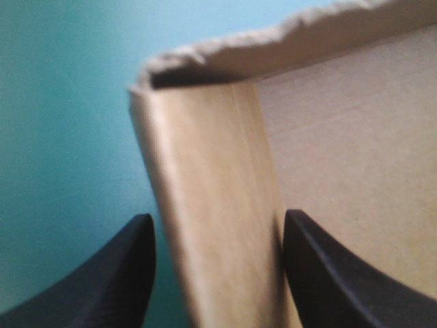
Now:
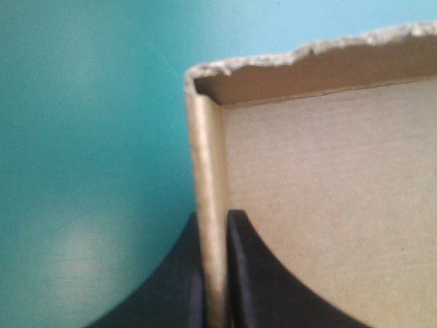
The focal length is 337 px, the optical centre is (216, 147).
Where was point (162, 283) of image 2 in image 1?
on the gripper
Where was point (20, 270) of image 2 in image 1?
out of view
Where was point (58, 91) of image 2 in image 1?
out of view
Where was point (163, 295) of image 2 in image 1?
on the gripper
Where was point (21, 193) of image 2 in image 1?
out of view
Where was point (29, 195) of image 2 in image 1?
out of view
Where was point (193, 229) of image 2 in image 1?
on the gripper
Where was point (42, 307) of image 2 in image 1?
out of view
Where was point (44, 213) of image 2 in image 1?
out of view
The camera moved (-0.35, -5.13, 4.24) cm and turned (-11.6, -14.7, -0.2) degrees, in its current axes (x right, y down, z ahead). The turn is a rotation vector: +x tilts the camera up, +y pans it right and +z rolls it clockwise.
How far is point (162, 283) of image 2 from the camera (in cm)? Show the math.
Match in image 1: it moves with the camera, so can't triangulate
Depth ≈ 7.4 cm
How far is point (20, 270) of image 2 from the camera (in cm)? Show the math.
Match in image 1: out of view, so can't triangulate
Depth ≈ 26.6 cm
